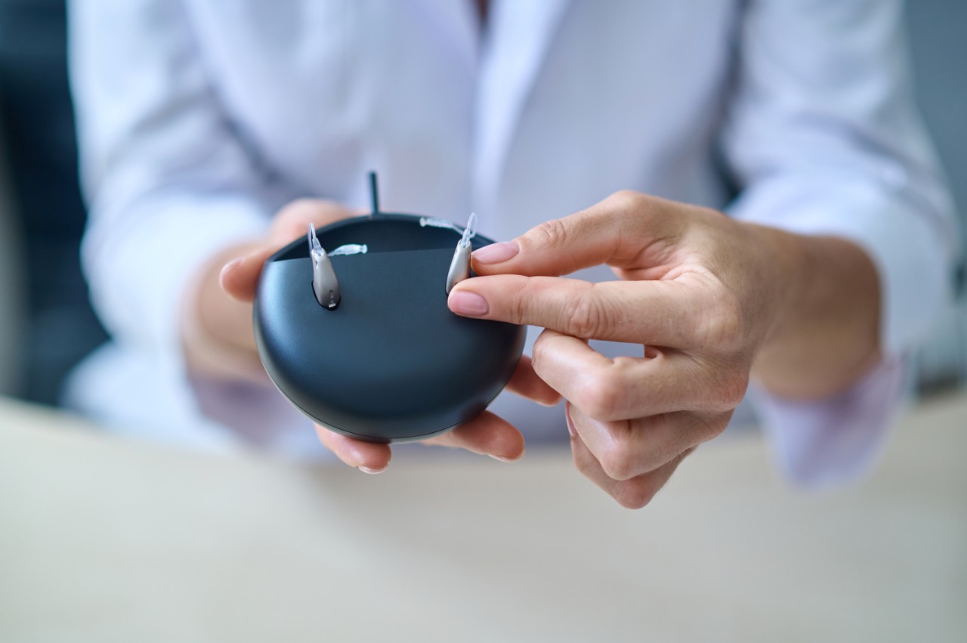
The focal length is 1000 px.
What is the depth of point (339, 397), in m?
0.317
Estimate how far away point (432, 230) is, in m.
0.357
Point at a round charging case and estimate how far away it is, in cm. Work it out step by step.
Location: (380, 332)
Edge pixels: (260, 280), (502, 387)
Apparent size = √((502 - 260)² + (387 - 280)²) = 265 px
True size ≈ 8.6 cm
Distance = focal length · true size / apparent size = 1000 · 8.6 / 265 = 32.5 cm
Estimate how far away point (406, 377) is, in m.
0.317
